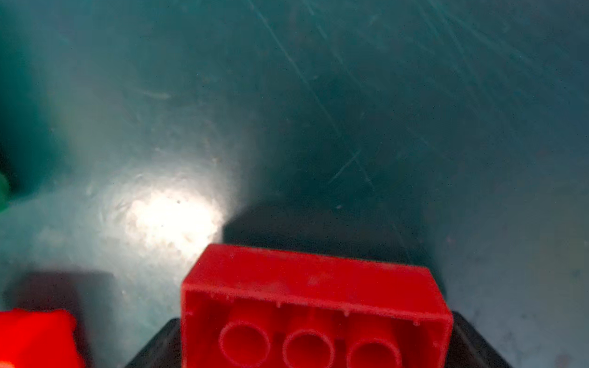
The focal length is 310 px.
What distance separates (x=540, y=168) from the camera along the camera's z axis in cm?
8.6

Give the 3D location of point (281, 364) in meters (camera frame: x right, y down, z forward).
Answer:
(-0.003, 0.043, 0.084)

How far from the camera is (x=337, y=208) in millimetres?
94

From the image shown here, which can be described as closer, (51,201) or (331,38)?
(331,38)

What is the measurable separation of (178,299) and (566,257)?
0.121 m

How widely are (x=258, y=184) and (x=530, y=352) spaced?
100 millimetres

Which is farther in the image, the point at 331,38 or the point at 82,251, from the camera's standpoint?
the point at 82,251

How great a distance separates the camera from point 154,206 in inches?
3.90

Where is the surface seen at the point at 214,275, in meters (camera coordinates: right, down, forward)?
(-0.019, 0.020, 0.078)

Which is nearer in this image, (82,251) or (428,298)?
(428,298)

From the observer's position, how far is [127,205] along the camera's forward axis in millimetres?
100

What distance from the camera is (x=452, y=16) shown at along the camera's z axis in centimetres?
7.6

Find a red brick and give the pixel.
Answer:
(314, 337)

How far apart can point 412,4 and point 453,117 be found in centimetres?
3.0

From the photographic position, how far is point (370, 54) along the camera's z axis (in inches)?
3.18

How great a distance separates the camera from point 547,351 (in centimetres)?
10.3

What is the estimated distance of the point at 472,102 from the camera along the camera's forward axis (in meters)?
0.082

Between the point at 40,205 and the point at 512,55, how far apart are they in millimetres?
144
